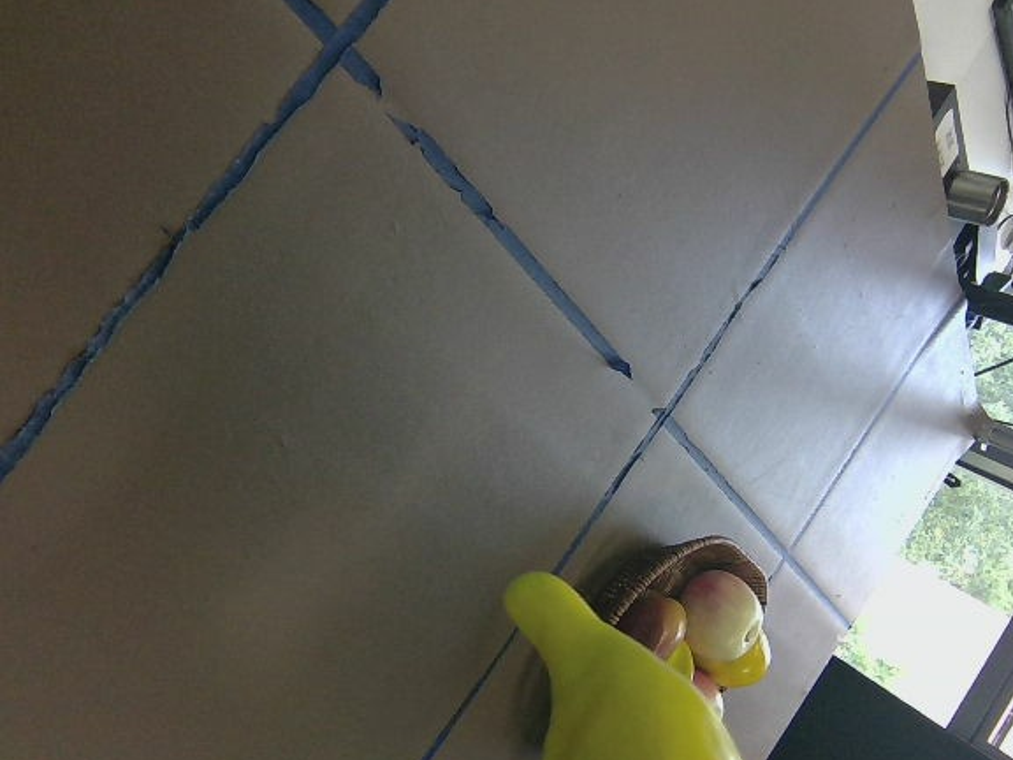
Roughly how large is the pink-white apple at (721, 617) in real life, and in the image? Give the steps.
Real size ≈ 8.3 cm
Endpoints: (708, 570), (733, 658)
Size in the image = √((733 - 708)² + (658 - 570)²) = 91 px
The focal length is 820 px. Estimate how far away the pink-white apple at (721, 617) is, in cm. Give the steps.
Depth = focal length · real size / size in the image = 820 · 8.3 / 91 = 74.8 cm
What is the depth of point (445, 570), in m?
0.553
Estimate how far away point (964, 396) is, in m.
1.214
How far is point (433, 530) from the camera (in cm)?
52.9
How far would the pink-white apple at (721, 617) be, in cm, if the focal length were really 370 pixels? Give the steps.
Depth = focal length · real size / size in the image = 370 · 8.3 / 91 = 33.7 cm
